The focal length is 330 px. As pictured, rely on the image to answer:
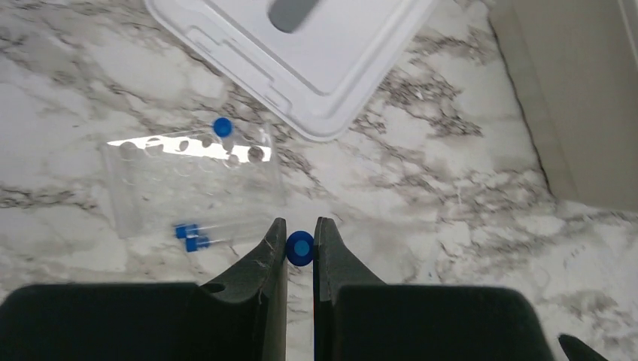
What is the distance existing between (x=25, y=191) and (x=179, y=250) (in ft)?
0.417

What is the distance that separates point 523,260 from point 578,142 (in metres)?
0.149

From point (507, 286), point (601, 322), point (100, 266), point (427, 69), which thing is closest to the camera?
point (100, 266)

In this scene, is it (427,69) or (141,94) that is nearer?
(141,94)

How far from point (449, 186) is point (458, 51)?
0.494 ft

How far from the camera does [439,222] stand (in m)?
0.359

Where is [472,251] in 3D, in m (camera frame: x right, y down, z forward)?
(0.171, 0.077, 0.370)

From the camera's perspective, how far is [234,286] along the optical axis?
0.237ft

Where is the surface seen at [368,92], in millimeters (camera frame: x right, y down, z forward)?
(45, -90, 320)

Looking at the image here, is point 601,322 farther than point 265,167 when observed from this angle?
Yes

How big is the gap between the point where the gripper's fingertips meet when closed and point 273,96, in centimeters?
18.1

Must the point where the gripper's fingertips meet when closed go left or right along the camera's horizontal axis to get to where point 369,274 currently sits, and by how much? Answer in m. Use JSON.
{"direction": "right", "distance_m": 0.020}

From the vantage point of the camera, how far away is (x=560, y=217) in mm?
404

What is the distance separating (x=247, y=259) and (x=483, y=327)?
0.244 ft

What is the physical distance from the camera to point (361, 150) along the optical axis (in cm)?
33.3

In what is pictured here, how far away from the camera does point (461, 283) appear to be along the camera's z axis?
36.7cm

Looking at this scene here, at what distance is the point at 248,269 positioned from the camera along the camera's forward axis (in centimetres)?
8.6

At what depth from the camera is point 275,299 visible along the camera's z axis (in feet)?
0.281

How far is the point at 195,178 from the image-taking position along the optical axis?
0.959 ft

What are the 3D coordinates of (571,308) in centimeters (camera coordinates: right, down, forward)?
(31.8, 15.9, 41.1)

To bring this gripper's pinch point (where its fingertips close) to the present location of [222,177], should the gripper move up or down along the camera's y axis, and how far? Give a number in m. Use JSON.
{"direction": "up", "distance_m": 0.025}

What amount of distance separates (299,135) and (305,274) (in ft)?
0.447

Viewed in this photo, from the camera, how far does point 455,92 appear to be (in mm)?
361

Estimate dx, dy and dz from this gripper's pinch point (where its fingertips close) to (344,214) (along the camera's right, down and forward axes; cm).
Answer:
(3.0, 1.2, 18.1)

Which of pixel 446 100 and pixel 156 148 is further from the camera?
pixel 446 100

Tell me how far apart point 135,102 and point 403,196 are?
0.884 feet

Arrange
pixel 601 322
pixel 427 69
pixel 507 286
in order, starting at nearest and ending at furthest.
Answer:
pixel 427 69
pixel 507 286
pixel 601 322
